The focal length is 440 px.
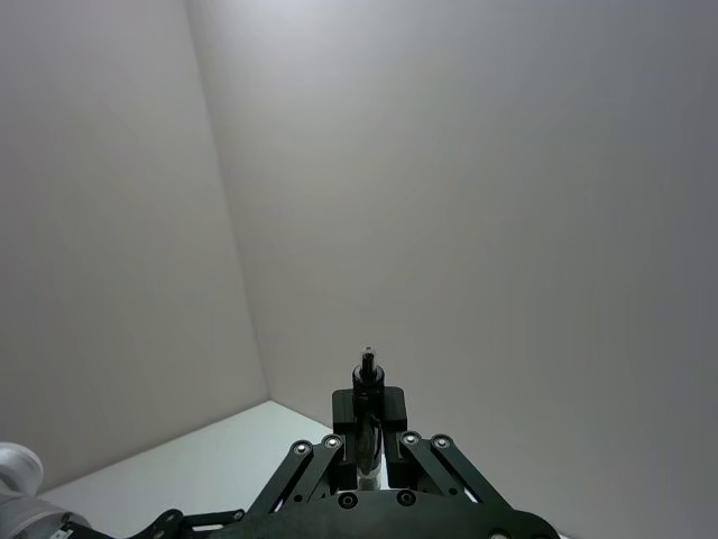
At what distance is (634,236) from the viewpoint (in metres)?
0.343

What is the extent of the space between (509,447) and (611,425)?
0.431ft

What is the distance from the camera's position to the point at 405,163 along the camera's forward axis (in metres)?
0.500

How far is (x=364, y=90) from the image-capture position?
0.511m

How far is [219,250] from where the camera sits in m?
0.862

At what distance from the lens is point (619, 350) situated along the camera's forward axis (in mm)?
374

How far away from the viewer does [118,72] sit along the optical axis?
0.701 meters

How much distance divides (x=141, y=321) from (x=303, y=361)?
29.4 centimetres

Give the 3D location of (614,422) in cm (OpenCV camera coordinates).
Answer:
(22.8, 13.8, 39.3)

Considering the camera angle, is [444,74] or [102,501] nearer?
[444,74]

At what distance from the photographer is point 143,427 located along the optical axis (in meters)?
0.801

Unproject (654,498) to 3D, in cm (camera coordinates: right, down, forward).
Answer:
(25.6, 19.9, 38.1)

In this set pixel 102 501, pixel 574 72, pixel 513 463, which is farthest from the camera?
pixel 102 501

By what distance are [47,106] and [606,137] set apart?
0.730m

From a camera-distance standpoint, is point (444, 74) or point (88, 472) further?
point (88, 472)

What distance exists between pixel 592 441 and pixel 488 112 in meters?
0.325

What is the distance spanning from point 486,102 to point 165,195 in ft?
1.950

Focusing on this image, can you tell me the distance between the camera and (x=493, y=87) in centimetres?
39.6

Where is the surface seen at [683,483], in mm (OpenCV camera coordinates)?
(265, 175, 358)

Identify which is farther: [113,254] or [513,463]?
[113,254]

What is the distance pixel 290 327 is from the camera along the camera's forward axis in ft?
2.667

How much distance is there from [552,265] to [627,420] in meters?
0.150

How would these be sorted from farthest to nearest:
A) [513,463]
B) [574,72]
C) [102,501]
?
[102,501]
[513,463]
[574,72]
